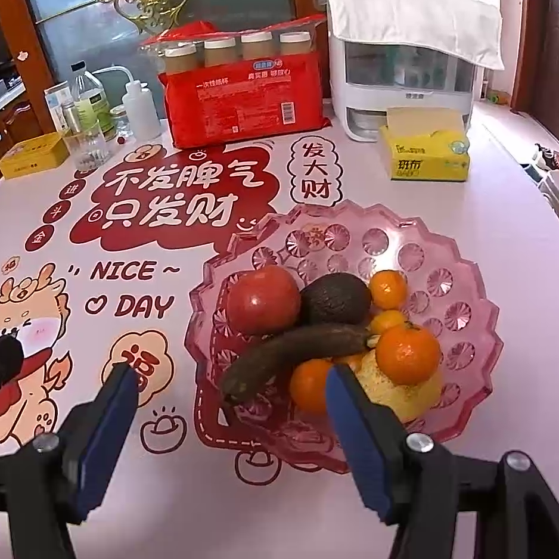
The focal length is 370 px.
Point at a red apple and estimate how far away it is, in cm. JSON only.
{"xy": [264, 298], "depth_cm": 29.3}
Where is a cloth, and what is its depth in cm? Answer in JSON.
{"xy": [370, 8], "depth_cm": 40.0}
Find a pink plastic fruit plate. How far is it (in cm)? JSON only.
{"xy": [314, 242], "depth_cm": 38.3}
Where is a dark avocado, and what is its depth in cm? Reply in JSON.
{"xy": [341, 298], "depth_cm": 31.8}
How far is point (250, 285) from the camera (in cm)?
30.1
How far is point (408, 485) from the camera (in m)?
0.066
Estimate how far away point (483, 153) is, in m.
0.527
